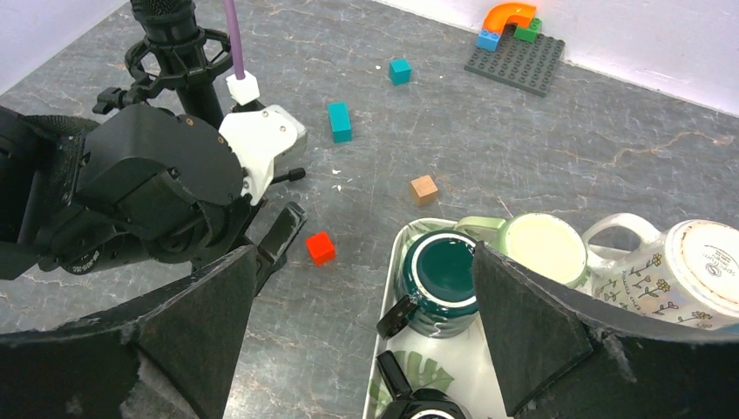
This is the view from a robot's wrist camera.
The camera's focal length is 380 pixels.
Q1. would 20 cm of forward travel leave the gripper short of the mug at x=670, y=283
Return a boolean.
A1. False

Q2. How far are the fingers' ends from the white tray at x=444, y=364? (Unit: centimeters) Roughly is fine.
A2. About 28 cm.

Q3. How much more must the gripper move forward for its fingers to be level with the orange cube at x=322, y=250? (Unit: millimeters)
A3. About 144 mm.

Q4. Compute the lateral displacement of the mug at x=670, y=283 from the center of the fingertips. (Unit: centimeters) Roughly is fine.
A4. Right 25 cm.

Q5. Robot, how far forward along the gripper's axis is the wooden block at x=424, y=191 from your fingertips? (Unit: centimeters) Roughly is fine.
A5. About 22 cm.

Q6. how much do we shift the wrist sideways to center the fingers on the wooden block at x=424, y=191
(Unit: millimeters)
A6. Right 69 mm.

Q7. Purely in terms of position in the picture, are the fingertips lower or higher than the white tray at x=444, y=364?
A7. Higher.

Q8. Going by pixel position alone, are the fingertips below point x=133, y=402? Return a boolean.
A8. False.

